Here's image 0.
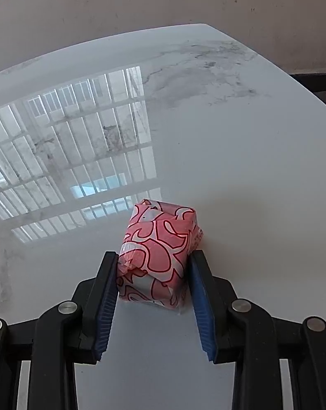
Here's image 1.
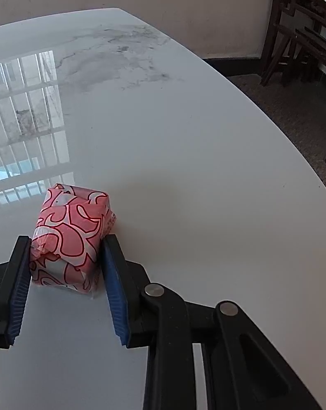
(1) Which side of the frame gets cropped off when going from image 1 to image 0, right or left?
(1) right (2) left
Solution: (1)
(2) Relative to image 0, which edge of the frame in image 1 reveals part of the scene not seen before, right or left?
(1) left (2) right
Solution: (2)
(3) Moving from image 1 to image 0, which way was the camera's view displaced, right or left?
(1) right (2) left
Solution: (2)
